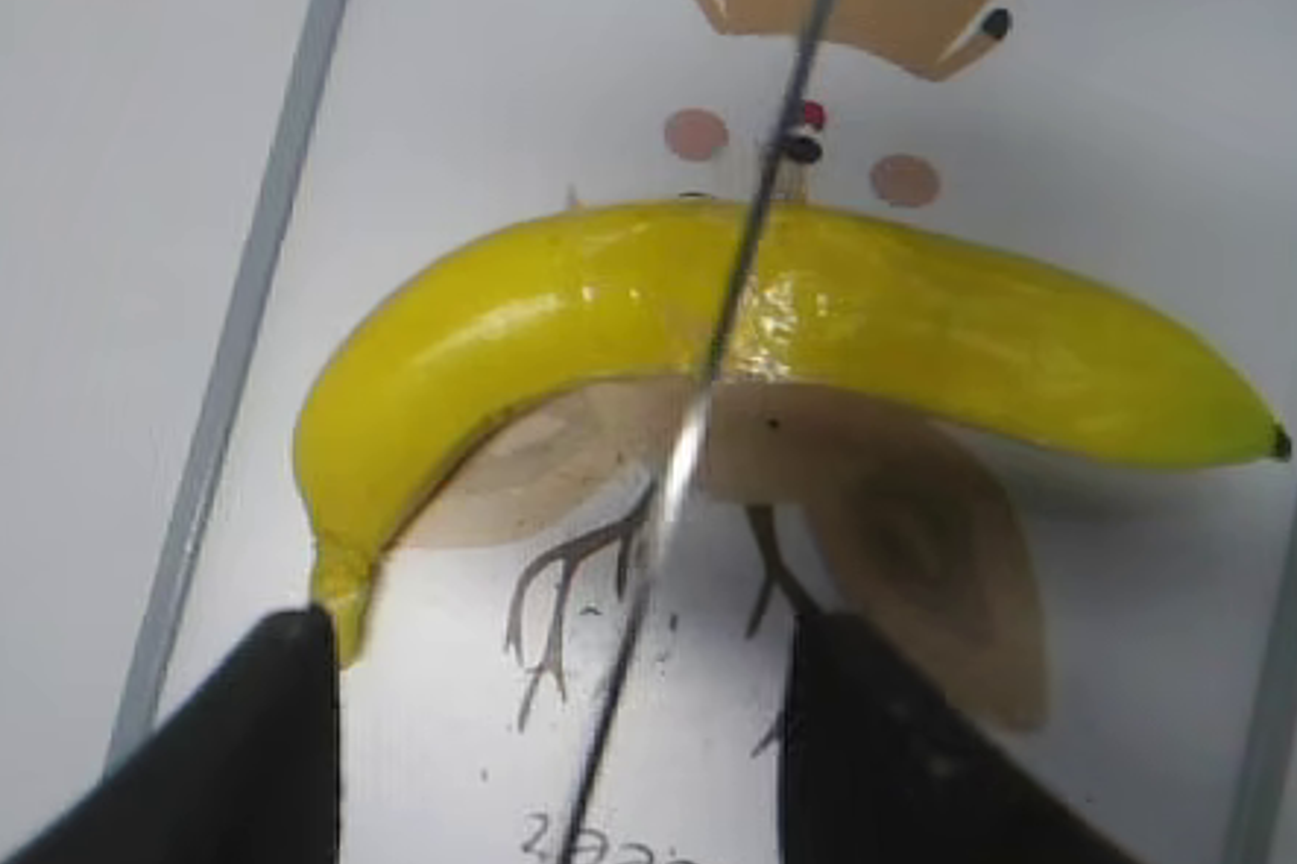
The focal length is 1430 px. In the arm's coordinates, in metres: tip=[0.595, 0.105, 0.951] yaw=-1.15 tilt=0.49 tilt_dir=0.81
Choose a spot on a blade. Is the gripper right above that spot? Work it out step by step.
Blade: at (677, 475)
Going straight down, the gripper lands at: (711, 576)
Gap right in the image ≈ -0.006 m
Gap up in the image ≈ 0.020 m
Image right, in the arm's axes = (cos(yaw), sin(yaw)) = (cos(-1.15), sin(-1.15)) = (0.408, -0.913)
Image up, in the arm's axes = (-sin(yaw), cos(yaw)) = (0.913, 0.408)
Move = gap right * image right + gap up * image up = -0.006 * (0.408, -0.913) + 0.020 * (0.913, 0.408) = (0.016, 0.014) m
Target = tip + move = (0.595, 0.105) + (0.016, 0.014) = (0.611, 0.119) m
Length of the move = sqrt(0.016^2 + 0.014^2) = 0.021 m
Lined up (within 0.02 m)? 0.021 >= 0.02, so no
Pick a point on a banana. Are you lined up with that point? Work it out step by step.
Banana: at (988, 338)
Going straight down, the gripper lands at: (711, 576)
Gap right in the image ≈ 0.051 m
Gap up in the image ≈ 0.045 m
Image right, in the arm's axes = (cos(yaw), sin(yaw)) = (cos(-1.15), sin(-1.15)) = (0.408, -0.913)
Image up, in the arm's axes = (-sin(yaw), cos(yaw)) = (0.913, 0.408)
Move = gap right * image right + gap up * image up = 0.051 * (0.408, -0.913) + 0.045 * (0.913, 0.408) = (0.062, -0.028) m
Target = tip + move = (0.595, 0.105) + (0.062, -0.028) = (0.657, 0.077) m
Length of the move = sqrt(0.062^2 + (-0.028)^2) = 0.068 m
Lined up (within 0.02 m)? 0.068 >= 0.02, so no
